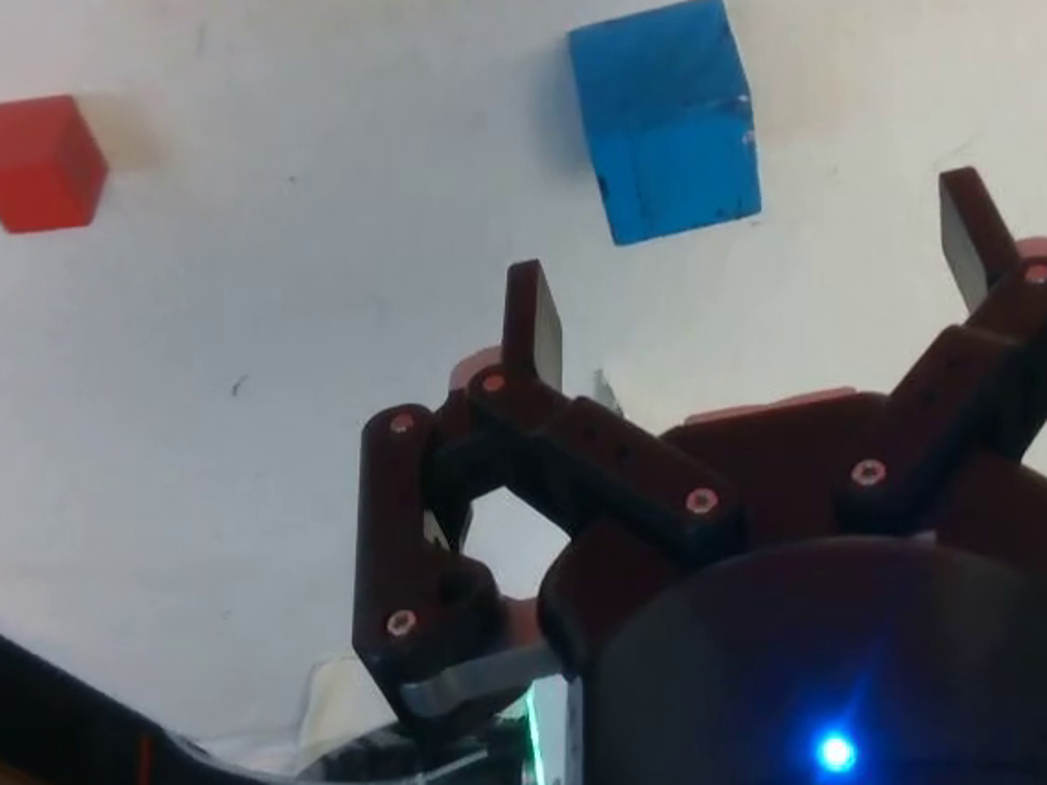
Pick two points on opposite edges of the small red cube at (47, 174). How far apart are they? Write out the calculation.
Physical size: about 4.1 cm
Edge pixels: (47, 98), (47, 231)
Size in the image = 231 - 98 = 133 px
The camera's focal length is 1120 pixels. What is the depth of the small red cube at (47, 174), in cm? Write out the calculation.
Depth = focal length * physical size / size in the image = 1120 * 4.1 / 133 = 34.5 cm
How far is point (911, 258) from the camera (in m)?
0.45
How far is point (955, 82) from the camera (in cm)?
38.4
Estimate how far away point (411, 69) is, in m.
0.36
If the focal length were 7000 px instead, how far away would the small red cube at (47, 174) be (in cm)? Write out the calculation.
Depth = focal length * physical size / size in the image = 7000 * 4.1 / 133 = 215.8 cm
